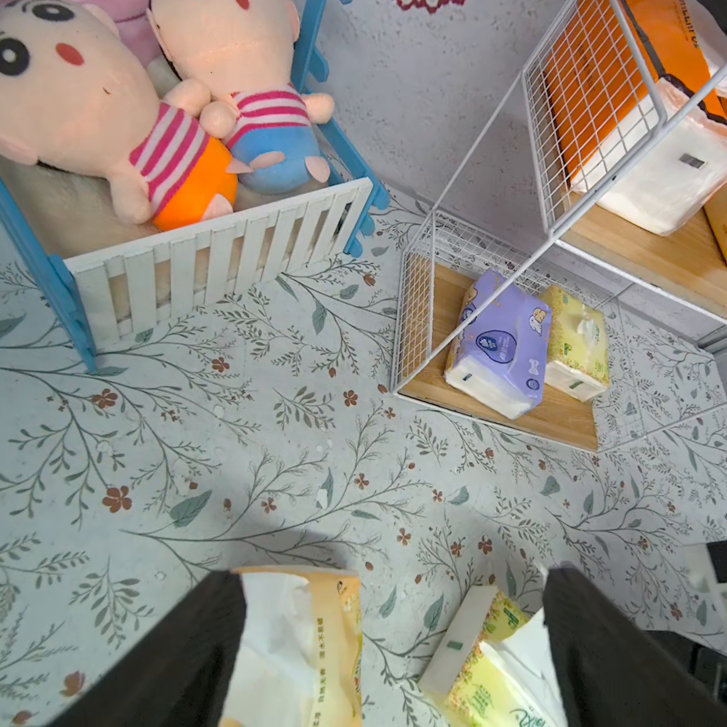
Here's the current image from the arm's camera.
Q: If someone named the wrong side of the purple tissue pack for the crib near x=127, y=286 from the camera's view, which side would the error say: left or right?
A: right
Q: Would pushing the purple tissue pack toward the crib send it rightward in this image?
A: no
